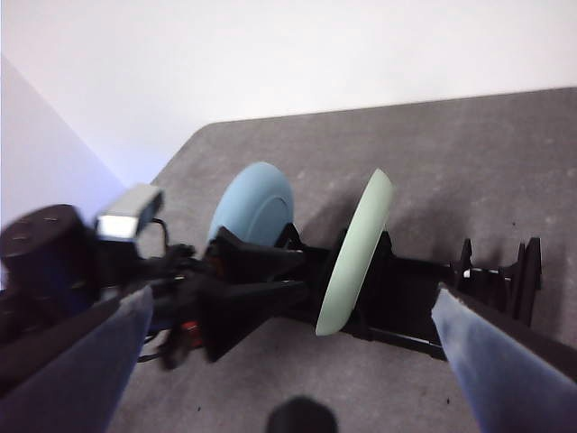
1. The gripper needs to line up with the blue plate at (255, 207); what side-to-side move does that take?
Something like 46 mm left.
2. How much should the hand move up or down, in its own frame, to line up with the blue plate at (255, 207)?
Move the gripper 93 mm down.
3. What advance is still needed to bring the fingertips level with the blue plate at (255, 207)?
It's 335 mm.
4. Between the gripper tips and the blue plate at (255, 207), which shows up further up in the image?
The blue plate at (255, 207) is further up in the image.
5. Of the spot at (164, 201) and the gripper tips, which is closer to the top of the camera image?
The spot at (164, 201) is closer to the top edge than the gripper tips.
